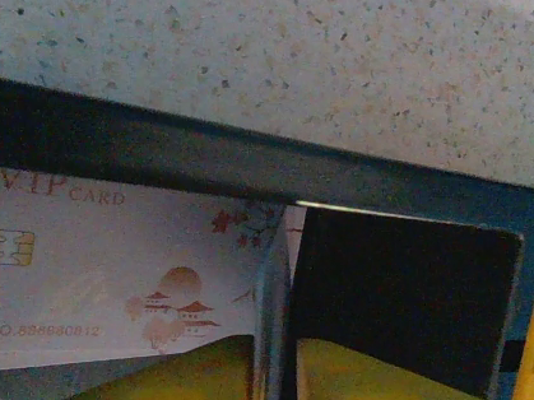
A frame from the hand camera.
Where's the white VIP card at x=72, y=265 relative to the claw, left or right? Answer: Left.
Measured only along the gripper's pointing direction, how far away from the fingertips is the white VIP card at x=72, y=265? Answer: 3.7 cm.
